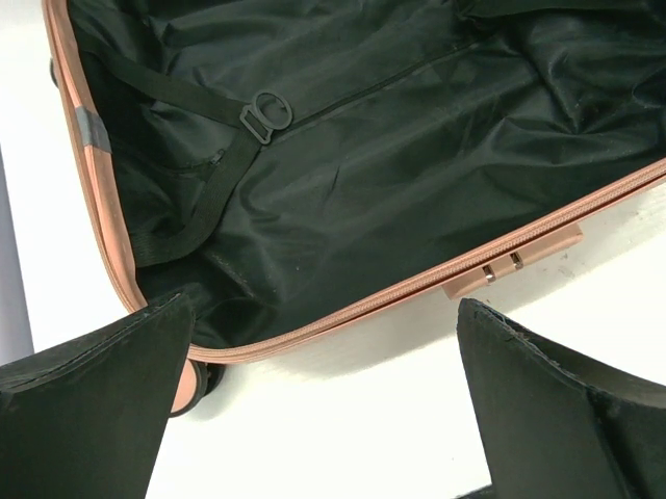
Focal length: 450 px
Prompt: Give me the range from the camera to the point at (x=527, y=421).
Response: 9.3 centimetres

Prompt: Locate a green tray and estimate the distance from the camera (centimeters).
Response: can't see any green tray

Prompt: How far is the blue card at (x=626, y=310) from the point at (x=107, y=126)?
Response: not in the image

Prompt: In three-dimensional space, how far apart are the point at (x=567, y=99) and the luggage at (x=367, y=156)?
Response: 15.1 centimetres

